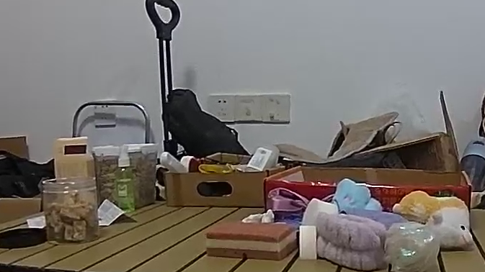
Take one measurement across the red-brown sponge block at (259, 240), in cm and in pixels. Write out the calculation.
Actual size ≈ 11.3 cm
Edges: (206, 239), (296, 242)
Apparent size = √((296 - 206)² + (242 - 239)²) = 90 px
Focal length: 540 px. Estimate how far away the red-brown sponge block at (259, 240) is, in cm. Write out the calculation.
Depth = focal length · actual size / apparent size = 540 · 11.3 / 90 = 67.8 cm
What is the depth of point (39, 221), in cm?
89.4
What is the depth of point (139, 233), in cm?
79.9
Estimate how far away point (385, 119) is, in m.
1.319
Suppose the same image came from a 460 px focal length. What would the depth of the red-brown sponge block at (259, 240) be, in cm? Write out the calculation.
Depth = focal length · actual size / apparent size = 460 · 11.3 / 90 = 57.8 cm
